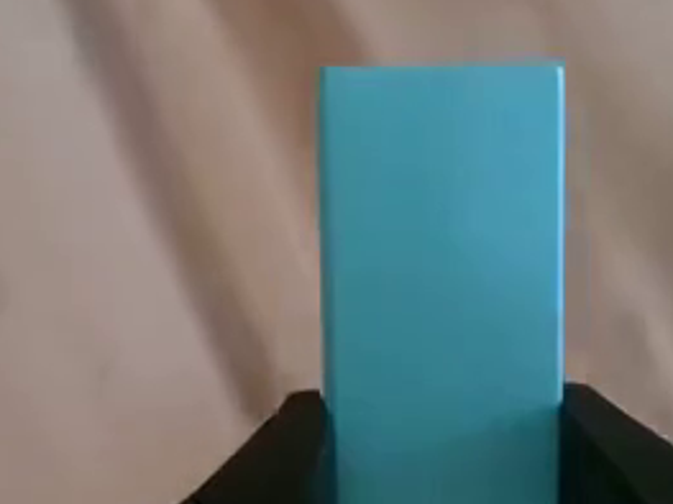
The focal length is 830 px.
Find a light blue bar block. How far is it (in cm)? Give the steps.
Pixel: (443, 295)
Endpoints: (323, 314), (561, 314)
Span in the image = 561 − 323 = 238 px
Real span ≈ 2.8 cm
Distance = focal length × real span / span in the image = 830 × 2.8 / 238 = 9.8 cm
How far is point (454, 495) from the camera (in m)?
0.097
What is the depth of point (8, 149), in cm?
25.4
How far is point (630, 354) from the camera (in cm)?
27.7
